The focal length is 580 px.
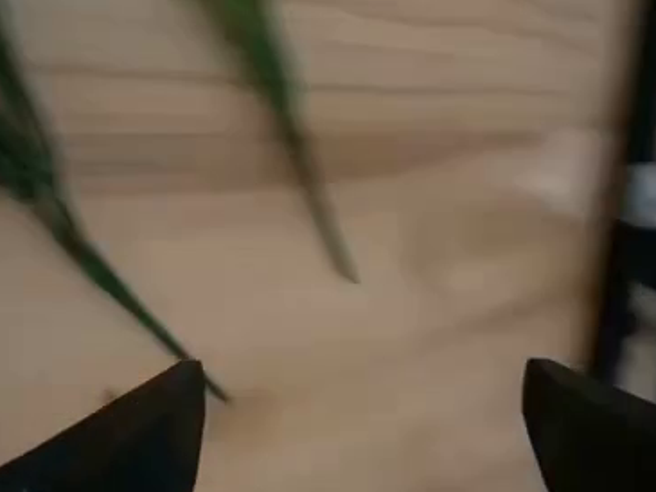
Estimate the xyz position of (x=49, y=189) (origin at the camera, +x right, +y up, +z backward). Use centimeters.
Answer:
(-11.0, 2.2, -22.7)

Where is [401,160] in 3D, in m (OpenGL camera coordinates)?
(0.044, 0.051, -0.357)

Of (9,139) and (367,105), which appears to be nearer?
(9,139)

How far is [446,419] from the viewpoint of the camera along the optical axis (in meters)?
0.448

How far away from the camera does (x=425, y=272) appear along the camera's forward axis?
0.393m

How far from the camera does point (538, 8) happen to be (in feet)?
1.362

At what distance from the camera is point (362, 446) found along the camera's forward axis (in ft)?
1.269

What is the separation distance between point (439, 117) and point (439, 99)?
1.1cm

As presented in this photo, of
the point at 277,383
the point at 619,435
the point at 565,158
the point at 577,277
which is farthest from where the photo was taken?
the point at 577,277

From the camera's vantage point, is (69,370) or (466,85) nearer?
(69,370)

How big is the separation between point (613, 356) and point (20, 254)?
0.546 m

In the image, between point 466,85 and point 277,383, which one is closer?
point 277,383

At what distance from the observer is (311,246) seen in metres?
0.324

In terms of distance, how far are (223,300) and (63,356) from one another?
0.263 feet

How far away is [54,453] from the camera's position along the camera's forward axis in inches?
2.59

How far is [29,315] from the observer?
232mm

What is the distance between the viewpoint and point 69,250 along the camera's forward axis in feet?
0.778

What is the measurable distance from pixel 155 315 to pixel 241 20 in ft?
0.455

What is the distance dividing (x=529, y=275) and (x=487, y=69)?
17.7 cm

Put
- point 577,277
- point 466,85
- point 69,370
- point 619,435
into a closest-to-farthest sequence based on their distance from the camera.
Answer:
point 619,435, point 69,370, point 466,85, point 577,277

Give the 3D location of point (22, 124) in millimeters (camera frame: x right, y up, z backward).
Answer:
(-114, 45, -216)

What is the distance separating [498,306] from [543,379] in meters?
0.380

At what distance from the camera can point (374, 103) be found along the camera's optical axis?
33.4 centimetres
